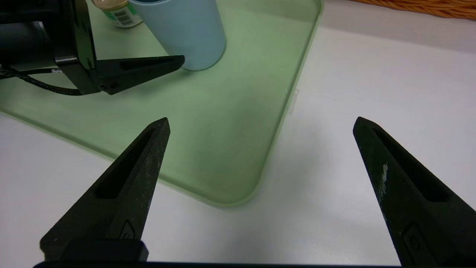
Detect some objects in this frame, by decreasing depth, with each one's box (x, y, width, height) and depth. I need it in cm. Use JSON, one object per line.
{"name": "green tray", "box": [0, 0, 323, 206], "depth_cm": 25.8}
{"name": "light blue cup", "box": [129, 0, 97, 71], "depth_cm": 21.6}

